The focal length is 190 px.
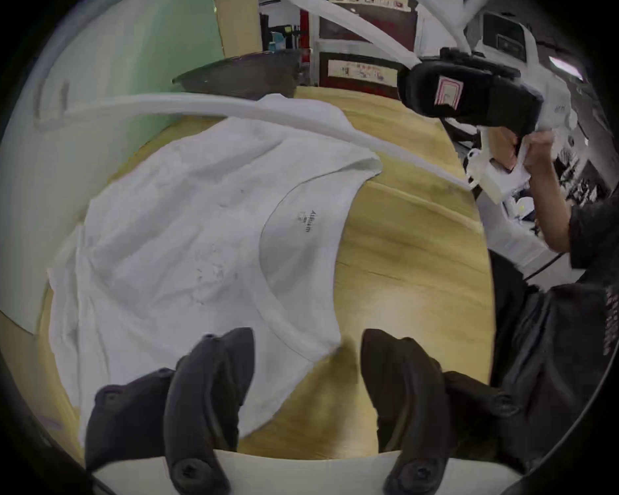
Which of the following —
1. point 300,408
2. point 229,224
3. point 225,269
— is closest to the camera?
point 300,408

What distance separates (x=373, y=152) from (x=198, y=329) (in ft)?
0.948

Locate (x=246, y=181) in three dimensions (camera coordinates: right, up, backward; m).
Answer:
(-0.070, 0.075, -0.195)

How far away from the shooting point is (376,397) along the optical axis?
70mm

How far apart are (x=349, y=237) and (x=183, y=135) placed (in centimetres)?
47.7

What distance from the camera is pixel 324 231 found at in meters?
0.159

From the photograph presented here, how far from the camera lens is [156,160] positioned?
0.239 meters

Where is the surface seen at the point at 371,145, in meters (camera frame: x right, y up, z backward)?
(0.095, 0.157, -0.253)

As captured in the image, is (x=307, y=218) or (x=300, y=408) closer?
(x=300, y=408)

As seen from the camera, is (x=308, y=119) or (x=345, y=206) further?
(x=308, y=119)

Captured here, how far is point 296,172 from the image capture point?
20.2 centimetres

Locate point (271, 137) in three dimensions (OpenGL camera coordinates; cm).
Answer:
(-5.7, 16.6, -24.8)

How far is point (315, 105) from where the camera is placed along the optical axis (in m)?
0.276

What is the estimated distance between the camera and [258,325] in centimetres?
12.0

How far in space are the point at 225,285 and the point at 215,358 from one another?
0.250 feet

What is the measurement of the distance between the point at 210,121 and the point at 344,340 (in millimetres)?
541

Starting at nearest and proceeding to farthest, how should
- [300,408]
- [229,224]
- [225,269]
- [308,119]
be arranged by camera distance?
[300,408] < [225,269] < [229,224] < [308,119]

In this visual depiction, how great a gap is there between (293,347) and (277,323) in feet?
0.064

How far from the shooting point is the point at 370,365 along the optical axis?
0.085m

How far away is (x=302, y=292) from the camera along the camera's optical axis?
134 millimetres

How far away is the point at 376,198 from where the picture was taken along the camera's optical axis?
0.623 feet

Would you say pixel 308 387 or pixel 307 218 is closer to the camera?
pixel 308 387

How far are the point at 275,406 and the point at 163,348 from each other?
0.098 meters
